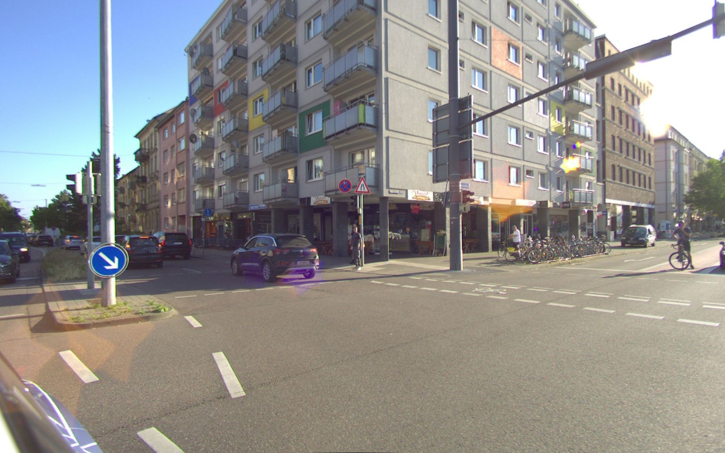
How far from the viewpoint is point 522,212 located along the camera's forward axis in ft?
89.3

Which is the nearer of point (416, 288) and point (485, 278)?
point (416, 288)

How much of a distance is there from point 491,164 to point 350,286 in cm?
1669

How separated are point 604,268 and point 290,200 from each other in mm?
16938

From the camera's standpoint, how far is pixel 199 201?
38532 mm

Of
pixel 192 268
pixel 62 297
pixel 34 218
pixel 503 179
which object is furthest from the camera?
pixel 34 218

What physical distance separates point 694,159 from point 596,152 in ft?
166

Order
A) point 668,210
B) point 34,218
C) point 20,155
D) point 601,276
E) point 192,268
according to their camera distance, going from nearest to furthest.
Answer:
point 601,276, point 192,268, point 20,155, point 668,210, point 34,218

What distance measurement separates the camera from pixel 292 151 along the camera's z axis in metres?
23.9

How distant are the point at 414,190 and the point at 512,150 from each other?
35.2 feet

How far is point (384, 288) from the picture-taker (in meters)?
10.9

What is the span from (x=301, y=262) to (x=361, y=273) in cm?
453

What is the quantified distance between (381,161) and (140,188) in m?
52.0

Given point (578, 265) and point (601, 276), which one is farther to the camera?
point (578, 265)

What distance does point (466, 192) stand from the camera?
14.6m

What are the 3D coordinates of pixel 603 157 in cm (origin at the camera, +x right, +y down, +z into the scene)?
(2535, -676, 3869)

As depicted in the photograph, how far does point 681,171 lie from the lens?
209 feet

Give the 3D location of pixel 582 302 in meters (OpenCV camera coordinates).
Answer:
(4.76, 1.58, 7.94)

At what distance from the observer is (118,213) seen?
76.7 m

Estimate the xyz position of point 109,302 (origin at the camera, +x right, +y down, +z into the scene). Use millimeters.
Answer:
(-5685, 1719, 8652)

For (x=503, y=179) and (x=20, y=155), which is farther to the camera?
(x=20, y=155)

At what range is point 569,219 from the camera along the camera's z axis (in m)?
34.6

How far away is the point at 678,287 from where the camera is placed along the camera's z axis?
10166 millimetres
